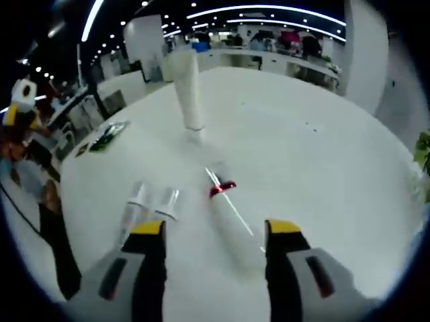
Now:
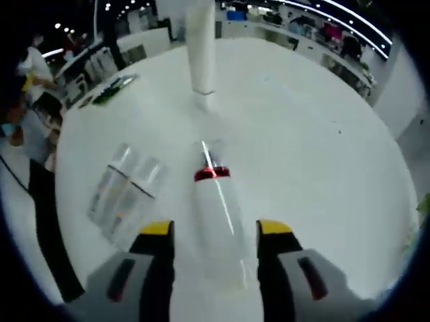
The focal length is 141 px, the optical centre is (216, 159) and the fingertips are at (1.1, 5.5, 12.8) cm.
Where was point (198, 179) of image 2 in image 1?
[211, 196]
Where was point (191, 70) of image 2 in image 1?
[182, 110]
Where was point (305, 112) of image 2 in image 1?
[284, 123]
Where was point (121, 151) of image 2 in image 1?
[136, 188]
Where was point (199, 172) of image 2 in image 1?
[211, 190]
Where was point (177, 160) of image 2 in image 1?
[190, 185]
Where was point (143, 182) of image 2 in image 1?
[166, 209]
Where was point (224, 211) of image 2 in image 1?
[239, 218]
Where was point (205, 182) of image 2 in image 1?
[217, 197]
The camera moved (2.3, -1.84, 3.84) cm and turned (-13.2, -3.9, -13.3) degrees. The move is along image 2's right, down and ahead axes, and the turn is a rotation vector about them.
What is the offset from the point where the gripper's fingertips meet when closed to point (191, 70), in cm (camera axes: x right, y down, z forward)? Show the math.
Same point in image 1: (182, 110)
Lens distortion: too large to triangulate
Estimated depth ≈ 17.9 cm
Right of the camera ≈ -3.8 cm
Down from the camera ≈ -13.5 cm
From the fingertips = (right, down, depth) − fingertips = (-3.8, -13.5, 17.9) − (1.1, 5.5, 12.8) = (-4.9, -19.0, 5.1) cm
If I closed now, would that point be between the fingertips? no
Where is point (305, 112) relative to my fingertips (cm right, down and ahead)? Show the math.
Same point in image 1: (284, 123)
Lens distortion: too large to triangulate
Estimated depth ≈ 24.5 cm
Right of the camera ≈ 19.0 cm
Down from the camera ≈ -10.2 cm
From the fingertips = (right, down, depth) − fingertips = (19.0, -10.2, 24.5) − (1.1, 5.5, 12.8) = (17.9, -15.7, 11.7) cm
If I closed now, would that point be between the fingertips? no
